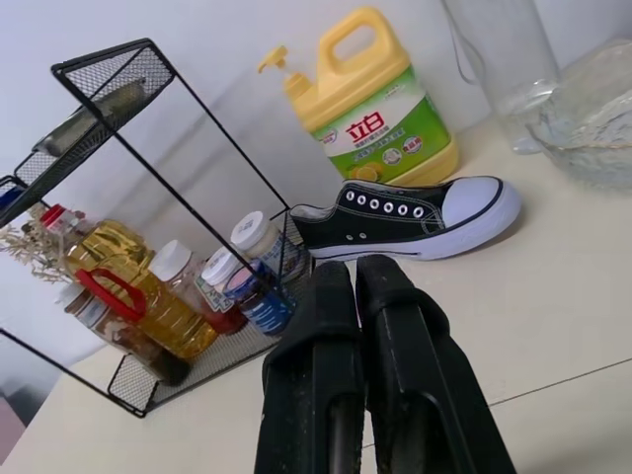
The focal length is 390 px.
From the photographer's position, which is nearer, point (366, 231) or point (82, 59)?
point (82, 59)

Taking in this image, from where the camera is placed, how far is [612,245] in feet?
0.997

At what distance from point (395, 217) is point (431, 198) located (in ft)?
0.139

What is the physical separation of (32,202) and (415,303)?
489 millimetres

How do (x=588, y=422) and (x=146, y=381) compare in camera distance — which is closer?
(x=588, y=422)

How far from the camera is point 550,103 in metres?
0.402

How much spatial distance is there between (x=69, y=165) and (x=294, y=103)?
260 mm

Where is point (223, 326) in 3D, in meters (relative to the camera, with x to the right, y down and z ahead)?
(-0.123, 0.124, 0.541)

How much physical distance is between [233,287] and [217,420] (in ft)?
0.495

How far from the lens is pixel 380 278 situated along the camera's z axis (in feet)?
0.261

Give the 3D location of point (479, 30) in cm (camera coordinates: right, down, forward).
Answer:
(16.1, -20.0, 37.3)

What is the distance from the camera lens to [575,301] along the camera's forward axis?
28.9cm

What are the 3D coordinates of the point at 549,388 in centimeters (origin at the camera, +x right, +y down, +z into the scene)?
(15.7, 10.0, 25.6)

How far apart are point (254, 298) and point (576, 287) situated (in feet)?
1.022

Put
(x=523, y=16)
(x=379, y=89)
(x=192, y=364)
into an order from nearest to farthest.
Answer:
1. (x=523, y=16)
2. (x=379, y=89)
3. (x=192, y=364)

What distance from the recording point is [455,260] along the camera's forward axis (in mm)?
395

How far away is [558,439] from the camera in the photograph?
23.3cm

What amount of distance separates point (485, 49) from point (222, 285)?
0.398 meters

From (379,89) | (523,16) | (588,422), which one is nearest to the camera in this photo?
(588,422)

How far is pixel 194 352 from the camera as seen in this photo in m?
0.559

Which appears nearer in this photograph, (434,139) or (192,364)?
(434,139)

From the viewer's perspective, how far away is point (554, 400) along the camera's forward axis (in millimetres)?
249

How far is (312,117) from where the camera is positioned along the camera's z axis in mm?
471
